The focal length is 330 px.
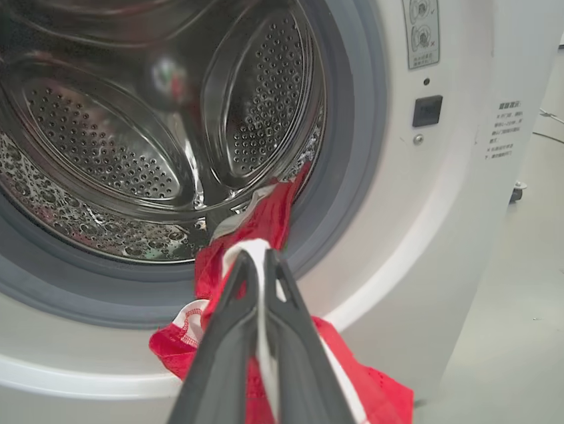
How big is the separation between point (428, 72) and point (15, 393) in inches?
14.97

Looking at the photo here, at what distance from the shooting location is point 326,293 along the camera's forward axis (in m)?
0.289

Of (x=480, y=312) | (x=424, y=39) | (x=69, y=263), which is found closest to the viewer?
(x=424, y=39)

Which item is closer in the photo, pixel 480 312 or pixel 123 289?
pixel 123 289

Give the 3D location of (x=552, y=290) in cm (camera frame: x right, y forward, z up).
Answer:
(57.0, 68.5, -16.5)

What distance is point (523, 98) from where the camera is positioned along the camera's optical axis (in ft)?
0.720

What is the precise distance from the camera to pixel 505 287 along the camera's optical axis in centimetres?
70.5

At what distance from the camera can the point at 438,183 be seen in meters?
0.252

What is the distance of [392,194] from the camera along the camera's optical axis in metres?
0.251

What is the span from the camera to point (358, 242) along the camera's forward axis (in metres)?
0.268

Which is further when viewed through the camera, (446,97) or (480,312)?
(480,312)

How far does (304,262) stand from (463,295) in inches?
7.15

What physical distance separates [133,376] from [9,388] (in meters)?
0.093

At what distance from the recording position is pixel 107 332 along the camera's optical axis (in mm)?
253

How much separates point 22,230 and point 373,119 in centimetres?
27.0

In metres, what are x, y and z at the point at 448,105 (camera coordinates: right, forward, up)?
(0.110, 0.221, 0.070)

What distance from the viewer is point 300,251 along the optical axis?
255 millimetres

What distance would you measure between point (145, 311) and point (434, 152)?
25.0cm

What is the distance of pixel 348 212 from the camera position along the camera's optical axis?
0.808ft

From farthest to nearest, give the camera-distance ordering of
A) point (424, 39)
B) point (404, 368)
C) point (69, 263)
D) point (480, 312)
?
point (480, 312)
point (404, 368)
point (69, 263)
point (424, 39)

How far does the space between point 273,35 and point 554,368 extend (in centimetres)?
71.7

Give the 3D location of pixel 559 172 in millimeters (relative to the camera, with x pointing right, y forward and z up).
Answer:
(902, 1078, 129)
